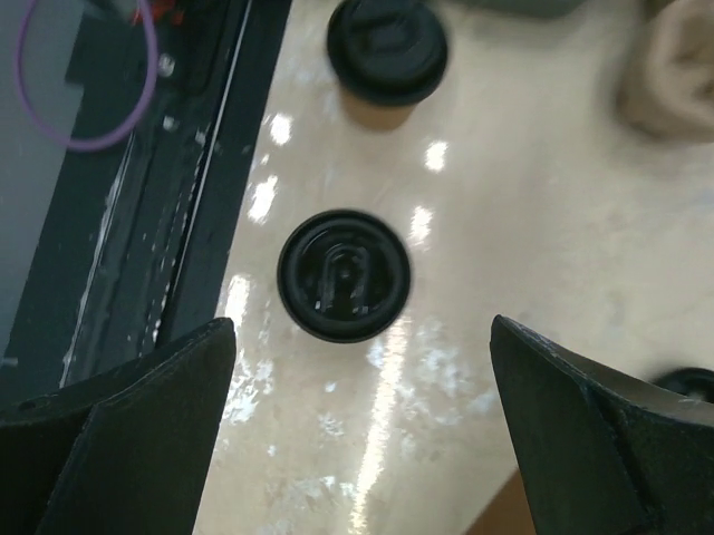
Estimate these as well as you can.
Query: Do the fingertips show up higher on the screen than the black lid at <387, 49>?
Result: no
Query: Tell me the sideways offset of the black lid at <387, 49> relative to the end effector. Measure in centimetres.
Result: right 1.6 centimetres
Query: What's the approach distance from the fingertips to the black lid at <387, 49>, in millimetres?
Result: 224 millimetres
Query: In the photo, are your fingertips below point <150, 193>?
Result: yes
